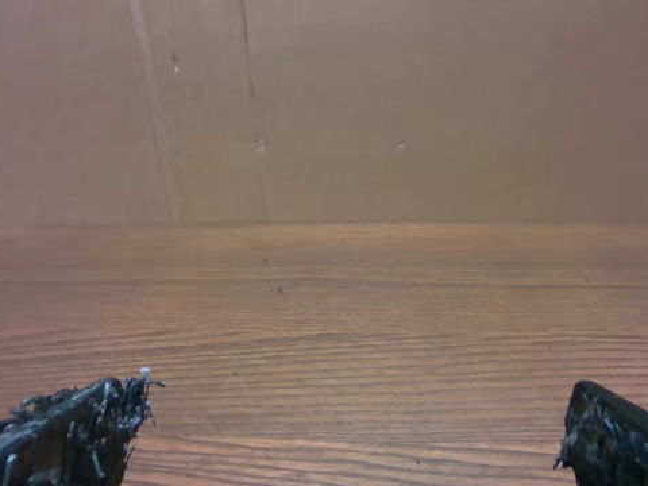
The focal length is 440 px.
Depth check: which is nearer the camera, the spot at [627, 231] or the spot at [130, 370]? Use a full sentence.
Of the spot at [627, 231] and the spot at [130, 370], the camera is closer to the spot at [130, 370].
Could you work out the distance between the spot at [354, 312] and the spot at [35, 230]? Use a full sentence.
The direct distance between the spot at [354, 312] and the spot at [35, 230] works out to 0.545 m.
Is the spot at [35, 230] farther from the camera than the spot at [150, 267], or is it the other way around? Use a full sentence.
Of the two, the spot at [35, 230] and the spot at [150, 267], the farther is the spot at [35, 230].
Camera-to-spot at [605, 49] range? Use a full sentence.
From the lens, the spot at [605, 49] is about 0.494 m away.
